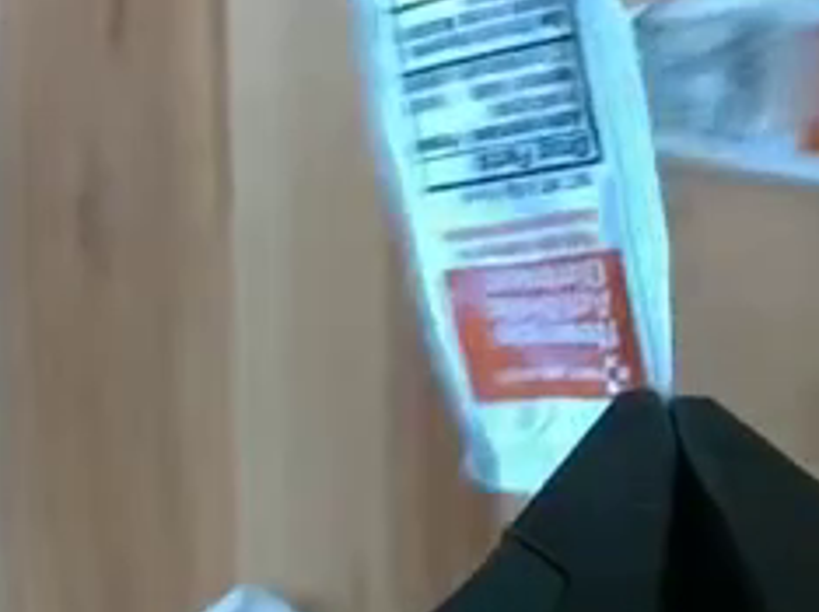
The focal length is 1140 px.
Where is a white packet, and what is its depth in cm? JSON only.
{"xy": [488, 12], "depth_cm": 10.8}
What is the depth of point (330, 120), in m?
0.190
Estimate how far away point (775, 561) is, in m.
0.073
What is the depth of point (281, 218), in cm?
18.9
